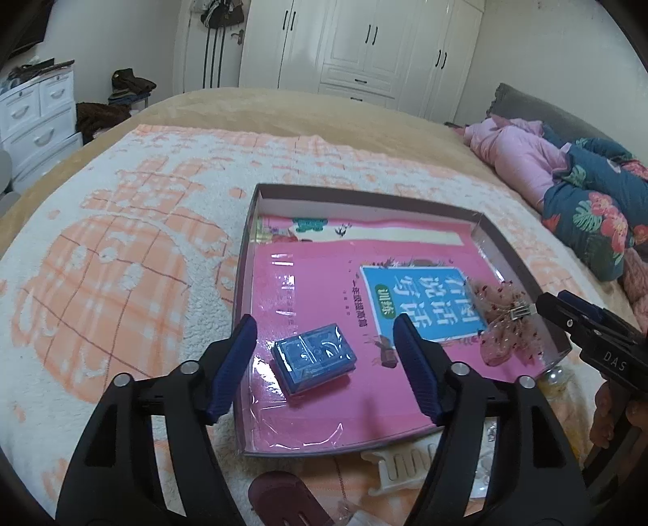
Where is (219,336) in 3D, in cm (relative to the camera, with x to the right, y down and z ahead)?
(-7.1, 5.4, 15.4)

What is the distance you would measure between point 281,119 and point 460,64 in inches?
105.01

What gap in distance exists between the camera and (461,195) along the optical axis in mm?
424

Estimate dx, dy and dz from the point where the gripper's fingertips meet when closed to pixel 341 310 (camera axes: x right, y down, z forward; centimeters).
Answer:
(1.4, 0.5, 5.7)

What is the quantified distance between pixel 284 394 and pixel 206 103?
961 mm

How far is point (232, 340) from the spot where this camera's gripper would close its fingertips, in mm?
53

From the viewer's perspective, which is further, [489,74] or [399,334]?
[489,74]

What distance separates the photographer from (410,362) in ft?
0.294

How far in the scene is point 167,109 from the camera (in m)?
0.619

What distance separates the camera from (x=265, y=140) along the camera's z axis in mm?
426

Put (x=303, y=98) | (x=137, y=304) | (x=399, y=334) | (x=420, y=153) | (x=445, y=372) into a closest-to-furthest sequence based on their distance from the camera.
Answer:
(x=445, y=372) < (x=399, y=334) < (x=137, y=304) < (x=420, y=153) < (x=303, y=98)

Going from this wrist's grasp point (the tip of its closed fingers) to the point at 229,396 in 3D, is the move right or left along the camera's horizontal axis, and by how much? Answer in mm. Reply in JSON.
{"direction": "left", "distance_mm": 33}

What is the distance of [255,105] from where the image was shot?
740mm

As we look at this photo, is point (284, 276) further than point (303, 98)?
No

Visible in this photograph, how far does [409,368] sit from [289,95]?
1305mm

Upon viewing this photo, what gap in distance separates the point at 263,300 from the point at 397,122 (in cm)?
108.6

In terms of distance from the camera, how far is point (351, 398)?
5.45 inches

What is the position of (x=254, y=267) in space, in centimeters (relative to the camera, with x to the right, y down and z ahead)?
(-5.7, 0.8, 20.2)

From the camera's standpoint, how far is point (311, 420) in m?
0.124

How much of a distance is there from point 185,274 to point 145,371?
3.42 inches

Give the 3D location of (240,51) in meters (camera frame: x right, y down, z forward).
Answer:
(-0.920, -2.300, 1.947)

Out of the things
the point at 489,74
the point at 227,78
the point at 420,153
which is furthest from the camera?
the point at 227,78

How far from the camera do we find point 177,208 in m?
0.238

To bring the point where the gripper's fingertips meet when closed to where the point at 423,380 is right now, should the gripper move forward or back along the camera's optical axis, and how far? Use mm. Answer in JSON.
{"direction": "back", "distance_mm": 55}

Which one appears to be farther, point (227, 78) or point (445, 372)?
point (227, 78)

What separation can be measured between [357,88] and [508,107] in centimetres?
145.8

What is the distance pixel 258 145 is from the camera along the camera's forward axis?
40.4cm
